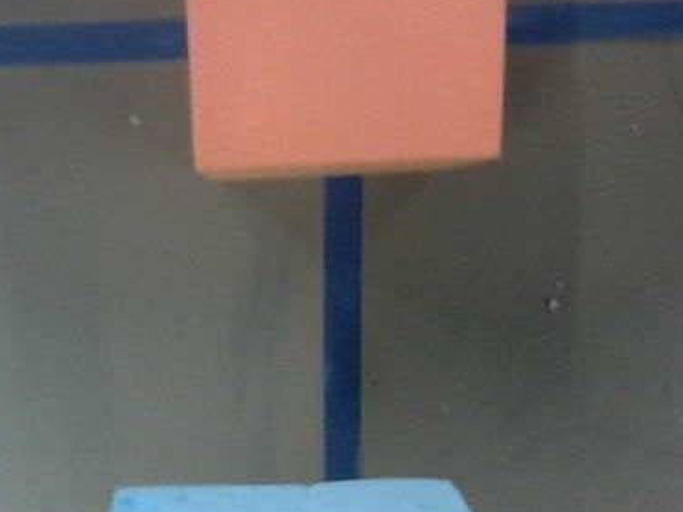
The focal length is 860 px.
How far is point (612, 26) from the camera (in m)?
0.221
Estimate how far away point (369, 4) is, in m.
0.173
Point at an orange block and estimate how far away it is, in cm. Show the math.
Location: (347, 34)
Endpoints: (190, 46), (503, 46)
Apparent span = 503 - 190 = 313 px
Actual span ≈ 6.4 cm
Distance = focal length * actual span / apparent span = 860 * 6.4 / 313 = 17.6 cm
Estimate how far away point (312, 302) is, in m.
0.237
